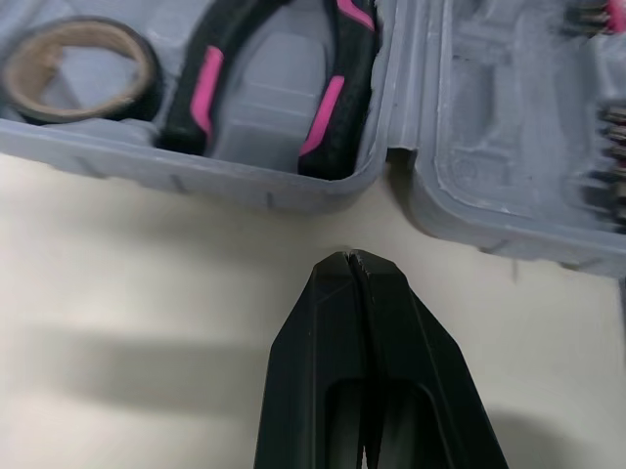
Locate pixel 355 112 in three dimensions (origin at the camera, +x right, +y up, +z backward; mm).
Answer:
(12, 35, -110)

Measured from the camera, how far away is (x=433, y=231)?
106mm

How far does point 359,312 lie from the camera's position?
0.07 m

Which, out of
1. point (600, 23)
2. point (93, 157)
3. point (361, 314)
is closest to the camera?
point (361, 314)

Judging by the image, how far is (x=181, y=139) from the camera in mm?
103

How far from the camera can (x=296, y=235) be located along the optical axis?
10.5 cm

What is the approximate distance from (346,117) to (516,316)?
0.07m

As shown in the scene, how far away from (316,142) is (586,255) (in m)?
0.08

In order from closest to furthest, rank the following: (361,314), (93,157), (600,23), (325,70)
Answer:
(361,314)
(93,157)
(325,70)
(600,23)

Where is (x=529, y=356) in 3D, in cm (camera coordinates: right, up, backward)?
(5.6, -3.2, -10.0)

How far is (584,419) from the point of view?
0.311 ft

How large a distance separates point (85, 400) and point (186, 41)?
10.2cm

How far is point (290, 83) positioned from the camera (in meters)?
0.12

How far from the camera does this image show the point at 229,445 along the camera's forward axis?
0.09m

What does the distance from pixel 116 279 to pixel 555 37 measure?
17.0cm

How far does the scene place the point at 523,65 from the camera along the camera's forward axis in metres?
0.13

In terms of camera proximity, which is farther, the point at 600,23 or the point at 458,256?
the point at 600,23

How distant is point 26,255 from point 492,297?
0.12m

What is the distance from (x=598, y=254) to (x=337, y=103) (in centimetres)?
8.1

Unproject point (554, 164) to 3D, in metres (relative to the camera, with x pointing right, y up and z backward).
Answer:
(0.075, 0.022, -0.119)

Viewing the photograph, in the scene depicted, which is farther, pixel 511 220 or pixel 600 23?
pixel 600 23

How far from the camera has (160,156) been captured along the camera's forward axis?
0.306 ft

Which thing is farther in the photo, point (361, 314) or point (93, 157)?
point (93, 157)
